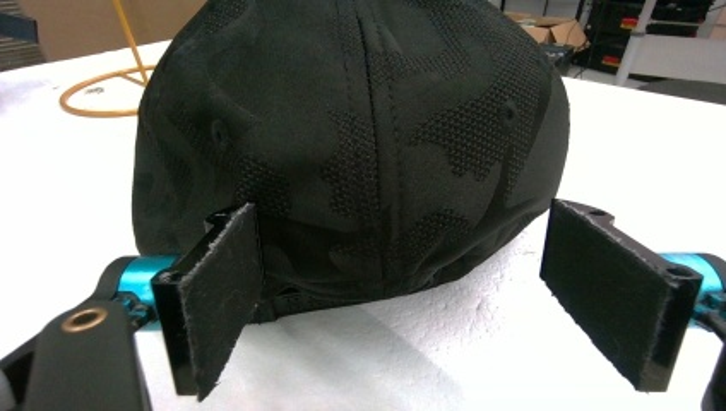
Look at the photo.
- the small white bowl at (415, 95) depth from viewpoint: Can't see any small white bowl.
- d(the point at (314, 43), the point at (600, 187)): 19.8 centimetres.
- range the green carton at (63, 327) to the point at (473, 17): Green carton not found.
- distance from camera to the point at (367, 64): 9.6 centimetres.
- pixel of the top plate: Not in frame.
- cap visible: Yes.
